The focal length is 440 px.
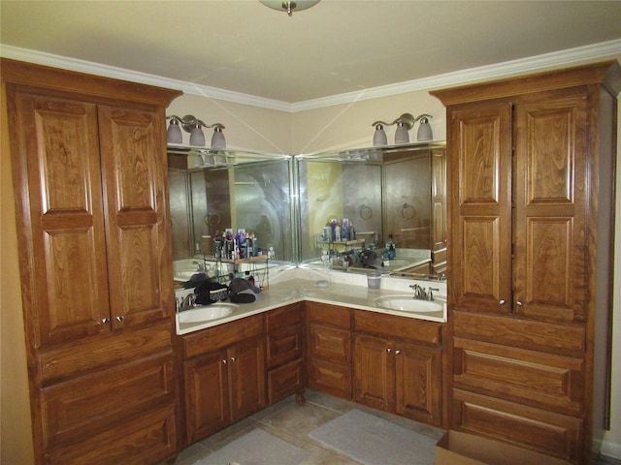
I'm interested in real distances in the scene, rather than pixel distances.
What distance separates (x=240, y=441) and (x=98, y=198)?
1.80 m

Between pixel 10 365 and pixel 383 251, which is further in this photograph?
pixel 383 251

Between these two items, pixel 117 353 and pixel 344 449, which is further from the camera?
pixel 344 449

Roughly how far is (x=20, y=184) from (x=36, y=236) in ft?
0.80

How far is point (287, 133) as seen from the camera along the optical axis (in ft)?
13.2

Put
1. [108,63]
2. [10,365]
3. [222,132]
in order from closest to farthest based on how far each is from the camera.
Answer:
1. [10,365]
2. [108,63]
3. [222,132]

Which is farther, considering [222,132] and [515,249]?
[222,132]

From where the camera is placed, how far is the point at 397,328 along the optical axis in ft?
9.66

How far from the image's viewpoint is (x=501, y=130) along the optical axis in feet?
8.04

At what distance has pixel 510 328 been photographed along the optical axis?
2.51m

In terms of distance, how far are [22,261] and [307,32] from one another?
1.75 metres

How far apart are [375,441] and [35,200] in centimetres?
241

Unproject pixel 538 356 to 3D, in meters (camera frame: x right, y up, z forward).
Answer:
(1.25, -0.69, 2.44)

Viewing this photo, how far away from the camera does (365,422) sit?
10.2 ft

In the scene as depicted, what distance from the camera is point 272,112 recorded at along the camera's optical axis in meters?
3.87

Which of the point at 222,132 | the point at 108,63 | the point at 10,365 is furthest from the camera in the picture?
the point at 222,132

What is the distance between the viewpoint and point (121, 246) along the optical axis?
2.34 meters

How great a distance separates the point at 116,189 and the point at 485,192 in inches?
79.4

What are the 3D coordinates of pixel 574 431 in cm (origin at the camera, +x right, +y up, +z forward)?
(140, -106, 235)

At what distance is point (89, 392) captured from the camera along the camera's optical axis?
2.25 metres

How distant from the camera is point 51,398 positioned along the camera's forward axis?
6.95ft

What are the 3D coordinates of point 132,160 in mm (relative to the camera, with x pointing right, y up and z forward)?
(-947, 385, 2359)

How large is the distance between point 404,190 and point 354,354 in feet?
4.23
